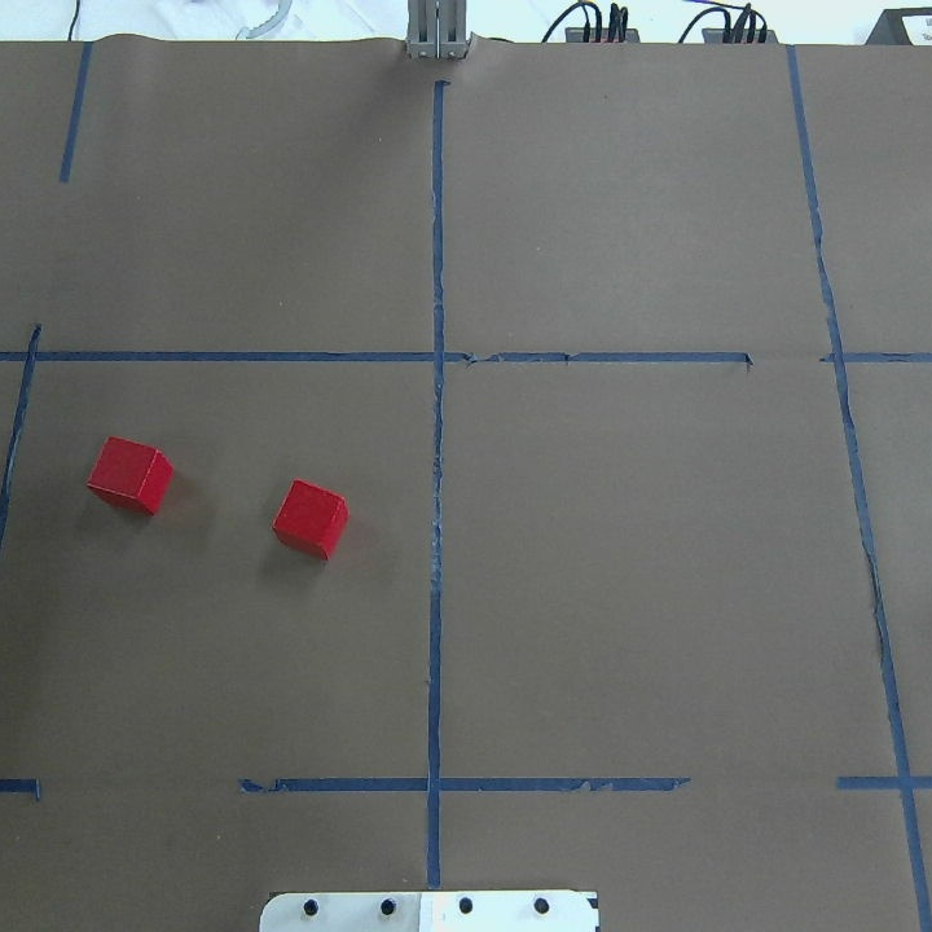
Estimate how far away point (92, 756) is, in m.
0.761
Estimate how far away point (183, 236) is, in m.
0.944
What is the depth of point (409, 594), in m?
0.815
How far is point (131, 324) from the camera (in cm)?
90.6
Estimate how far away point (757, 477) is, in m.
0.857
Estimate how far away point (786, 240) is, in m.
0.953
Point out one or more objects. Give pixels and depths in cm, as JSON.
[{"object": "aluminium frame post", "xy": [436, 29], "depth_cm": 98.9}]
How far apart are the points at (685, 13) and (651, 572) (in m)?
0.791
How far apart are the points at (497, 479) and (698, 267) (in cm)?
31.5
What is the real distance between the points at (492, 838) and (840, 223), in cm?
71.1
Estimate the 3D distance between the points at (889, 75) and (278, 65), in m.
0.694
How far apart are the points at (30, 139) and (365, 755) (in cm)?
75.0
